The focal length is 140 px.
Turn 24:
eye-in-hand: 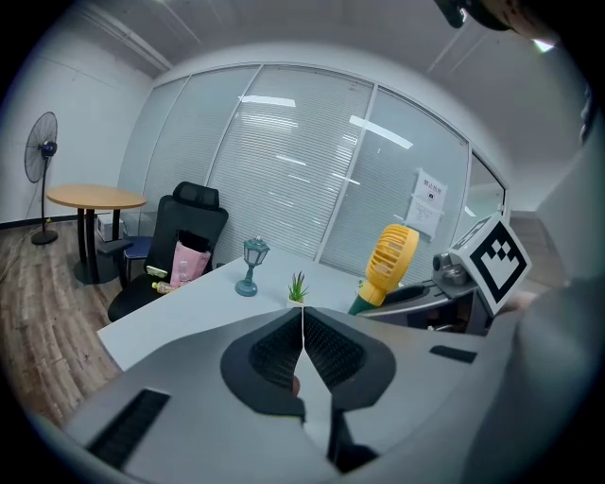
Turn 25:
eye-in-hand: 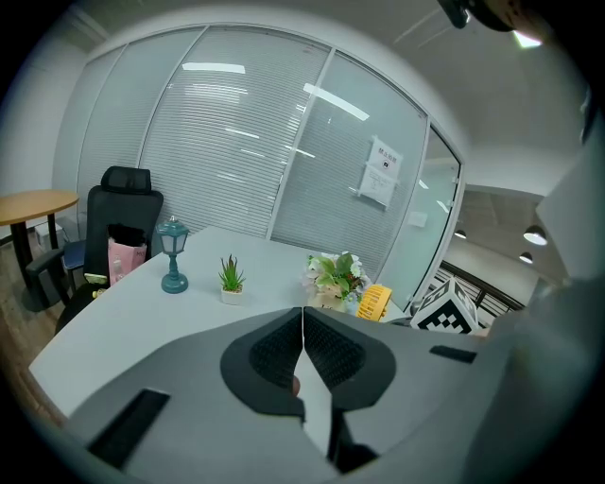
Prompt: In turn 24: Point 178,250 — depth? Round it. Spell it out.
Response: Sixty-six centimetres

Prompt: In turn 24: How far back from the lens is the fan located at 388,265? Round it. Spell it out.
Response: Thirteen centimetres

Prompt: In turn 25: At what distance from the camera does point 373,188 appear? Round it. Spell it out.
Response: One hundred two centimetres

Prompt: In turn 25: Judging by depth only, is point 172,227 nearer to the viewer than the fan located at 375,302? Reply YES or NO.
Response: NO

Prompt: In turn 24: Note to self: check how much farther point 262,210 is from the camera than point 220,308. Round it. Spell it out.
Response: Seventy-two centimetres

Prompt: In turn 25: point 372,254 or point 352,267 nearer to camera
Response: Point 352,267

